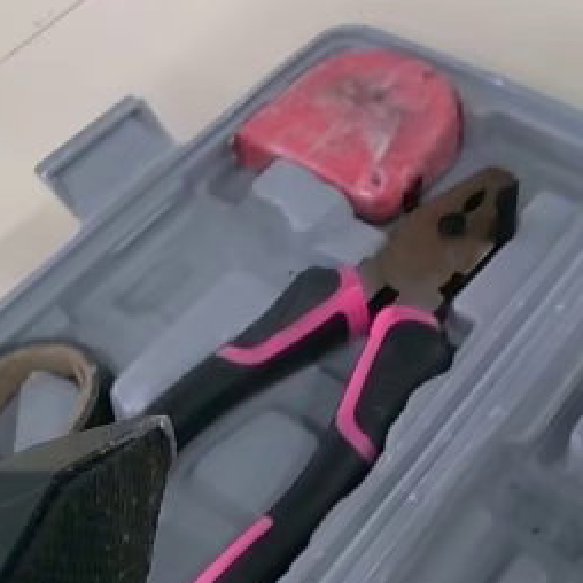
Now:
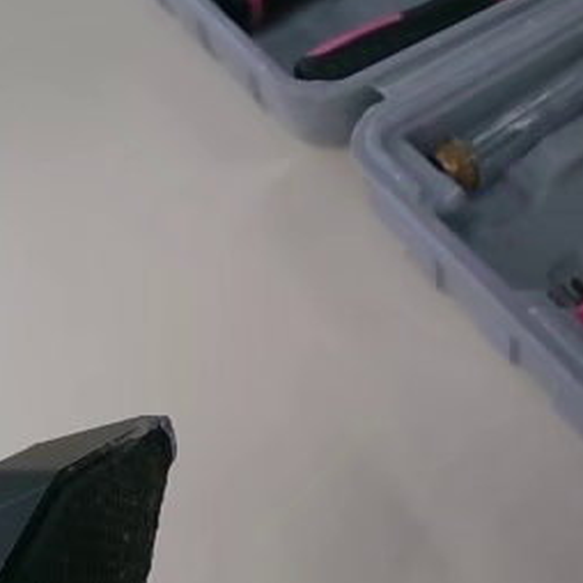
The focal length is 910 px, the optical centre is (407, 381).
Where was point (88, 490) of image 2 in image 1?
on the gripper
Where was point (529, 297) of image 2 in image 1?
out of view
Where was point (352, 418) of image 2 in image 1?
out of view
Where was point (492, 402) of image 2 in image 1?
out of view
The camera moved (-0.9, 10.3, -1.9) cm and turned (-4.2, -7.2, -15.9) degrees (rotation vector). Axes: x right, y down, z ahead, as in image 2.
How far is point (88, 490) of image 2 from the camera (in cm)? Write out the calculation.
In image 1: it moves with the camera, so can't triangulate
Depth ≈ 7.9 cm
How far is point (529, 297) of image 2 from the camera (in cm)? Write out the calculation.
In image 1: out of view, so can't triangulate
Depth ≈ 18.3 cm
